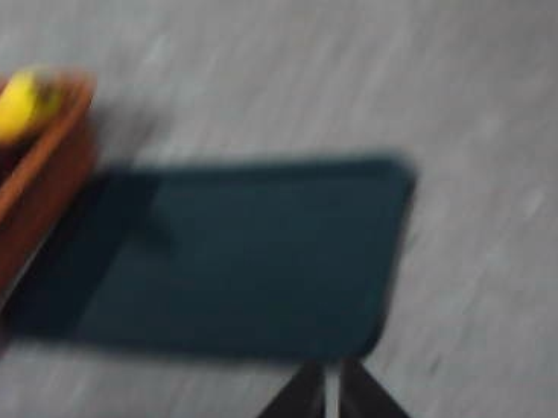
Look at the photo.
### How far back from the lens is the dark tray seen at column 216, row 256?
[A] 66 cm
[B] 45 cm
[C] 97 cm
[B] 45 cm

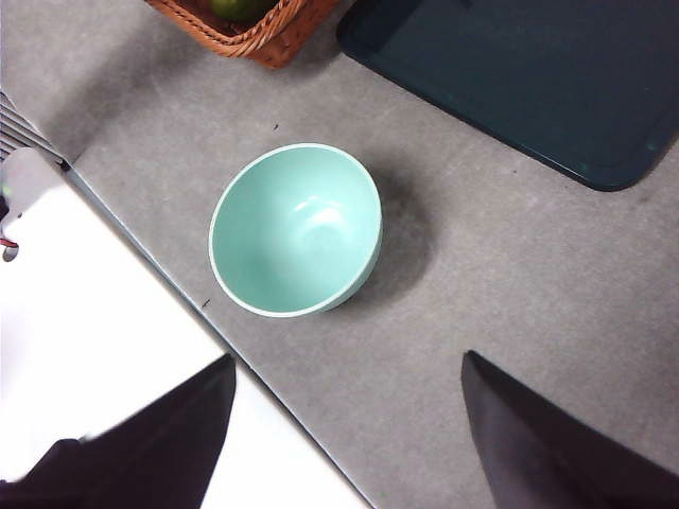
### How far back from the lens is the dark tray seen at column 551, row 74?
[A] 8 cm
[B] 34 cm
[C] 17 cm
[B] 34 cm

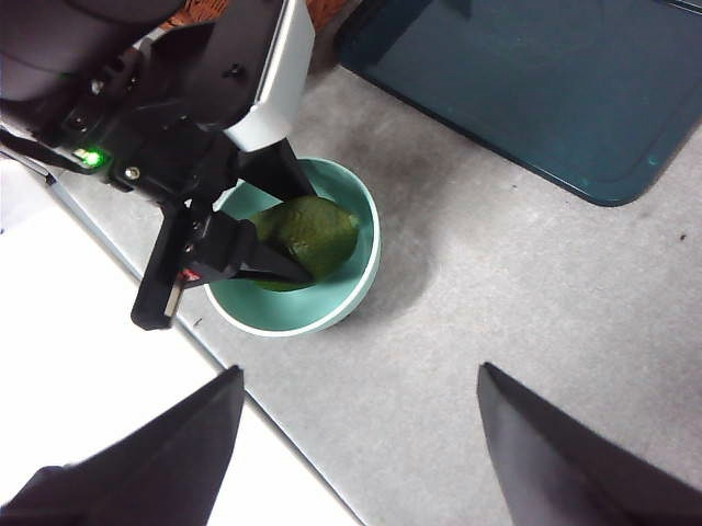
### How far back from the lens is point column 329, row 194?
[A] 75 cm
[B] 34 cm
[B] 34 cm

